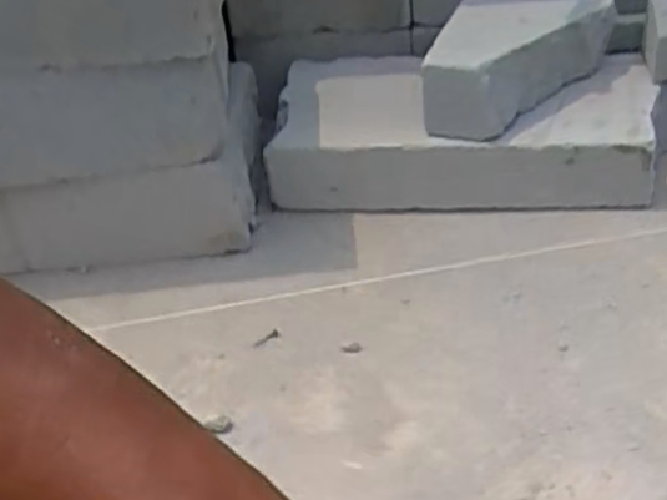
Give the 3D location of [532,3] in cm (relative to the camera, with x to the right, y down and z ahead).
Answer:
(21.0, -26.1, 87.8)

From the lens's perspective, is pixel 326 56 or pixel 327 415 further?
pixel 326 56

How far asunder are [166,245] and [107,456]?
58.6cm

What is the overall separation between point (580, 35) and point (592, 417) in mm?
401

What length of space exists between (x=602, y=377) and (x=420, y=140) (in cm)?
28.5

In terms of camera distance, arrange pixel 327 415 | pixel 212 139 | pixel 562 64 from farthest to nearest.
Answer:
pixel 562 64
pixel 212 139
pixel 327 415

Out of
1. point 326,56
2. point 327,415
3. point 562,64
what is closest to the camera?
point 327,415

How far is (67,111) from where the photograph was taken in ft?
2.414

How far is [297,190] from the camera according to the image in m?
0.841

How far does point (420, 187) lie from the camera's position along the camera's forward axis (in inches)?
32.22

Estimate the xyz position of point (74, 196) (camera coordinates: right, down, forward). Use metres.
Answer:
(-0.223, -0.047, 0.789)

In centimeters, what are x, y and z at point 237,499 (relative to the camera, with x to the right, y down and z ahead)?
(-2.6, 6.9, 24.6)

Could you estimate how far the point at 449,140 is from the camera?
31.32 inches

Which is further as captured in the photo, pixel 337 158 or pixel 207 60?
pixel 337 158

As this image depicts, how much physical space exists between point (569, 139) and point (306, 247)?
10.87 inches

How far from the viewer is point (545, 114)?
32.56 inches

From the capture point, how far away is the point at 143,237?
32.05 inches

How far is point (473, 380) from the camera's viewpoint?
0.649 meters

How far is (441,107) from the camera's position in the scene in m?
0.780

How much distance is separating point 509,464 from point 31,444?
16.00 inches

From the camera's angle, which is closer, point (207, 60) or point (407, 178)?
point (207, 60)

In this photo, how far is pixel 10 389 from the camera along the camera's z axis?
0.245 metres

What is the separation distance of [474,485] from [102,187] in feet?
1.378
